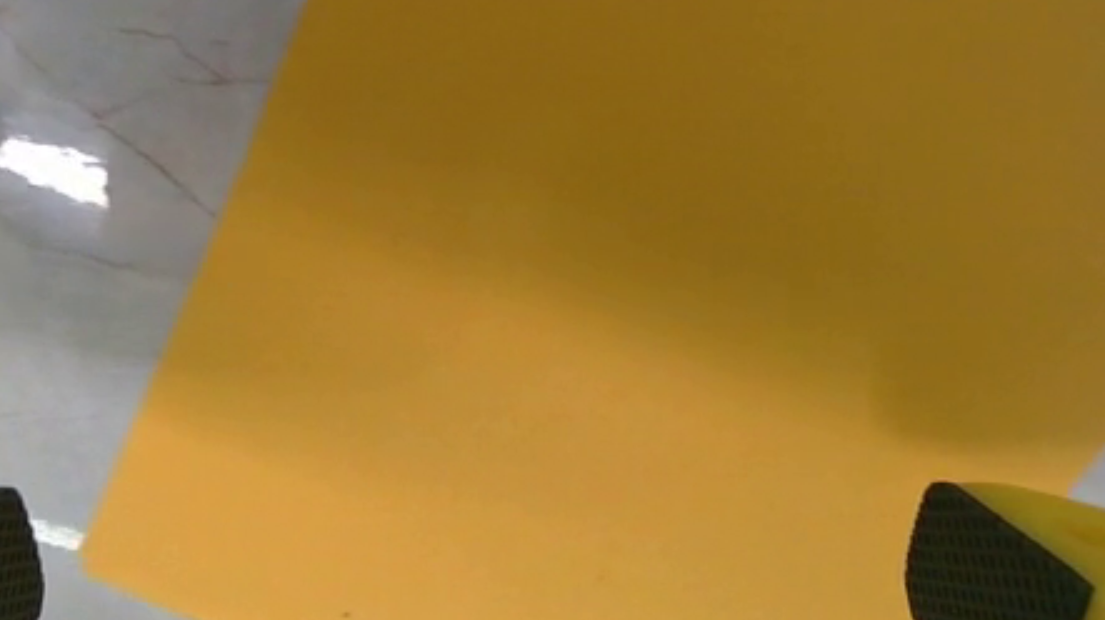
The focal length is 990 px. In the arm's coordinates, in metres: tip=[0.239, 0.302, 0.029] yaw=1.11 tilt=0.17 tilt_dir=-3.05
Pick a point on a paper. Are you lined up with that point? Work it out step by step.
Paper: at (758, 151)
Where the gripper would land: (484, 425)
Offset right in the picture: about 0.027 m
Offset up in the picture: about 0.033 m
Picture right, in the arm's axes = (cos(yaw), sin(yaw)) = (cos(1.11), sin(1.11)) = (0.445, 0.896)
Picture up, in the arm's axes = (-sin(yaw), cos(yaw)) = (-0.896, 0.445)
Move = offset right * picture right + offset up * picture up = 0.027 * (0.445, 0.896) + 0.033 * (-0.896, 0.445) = (-0.018, 0.039) m
Target = tip + move = (0.239, 0.302) + (-0.018, 0.039) = (0.221, 0.341) m
Distance to move = sqrt((-0.018)^2 + 0.039^2) = 0.043 m
Lined up (within 0.02 m)? 0.043 >= 0.02, so no
